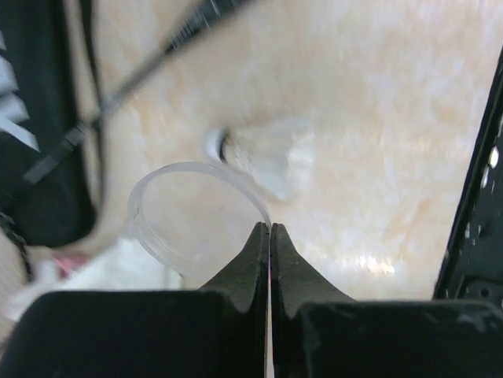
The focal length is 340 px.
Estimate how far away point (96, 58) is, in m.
0.284
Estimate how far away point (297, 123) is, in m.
0.277
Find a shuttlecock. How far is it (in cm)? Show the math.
Pixel: (266, 151)
Edge pixels: (257, 127), (267, 192)
Size in pixels = √((267 − 257)² + (192 − 127)²) = 66 px
Real size ≈ 5.6 cm
Distance = focal length × real size / size in pixels = 340 × 5.6 / 66 = 28.8 cm
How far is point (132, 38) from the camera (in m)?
0.278
